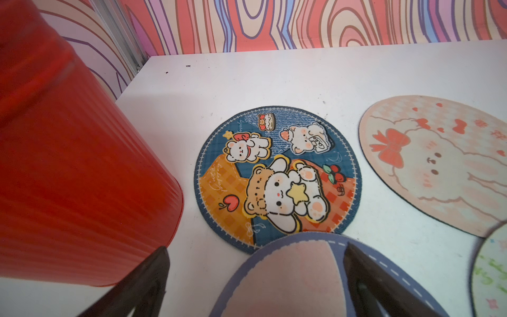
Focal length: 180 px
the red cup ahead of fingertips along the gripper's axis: 0.8 centimetres
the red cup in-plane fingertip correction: 8.1 centimetres left; 3.1 centimetres up
